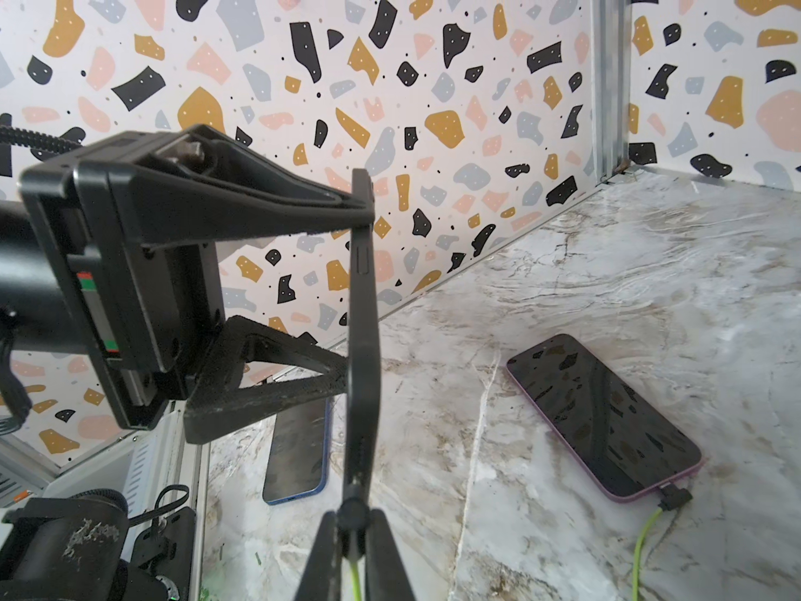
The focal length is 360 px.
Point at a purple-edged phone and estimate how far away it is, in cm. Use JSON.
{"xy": [637, 454], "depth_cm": 26.7}
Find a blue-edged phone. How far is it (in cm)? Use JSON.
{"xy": [298, 458], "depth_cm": 39.3}
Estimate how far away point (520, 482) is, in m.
0.292
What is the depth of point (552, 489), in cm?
28.0
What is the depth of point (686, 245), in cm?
39.7
